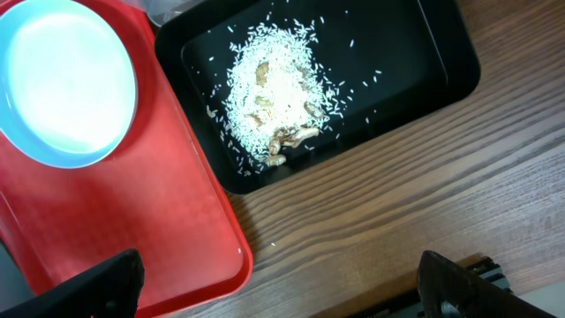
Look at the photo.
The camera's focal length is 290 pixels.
finger-to-round pale plate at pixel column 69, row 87 gap	14.2 in
approach-axis distance from the gripper tips to the black tray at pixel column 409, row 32	9.6 in
sideways move to the black tray	right: 5.1 in
Vertical end effector aim correction toward the black tray (wrist cam)	up
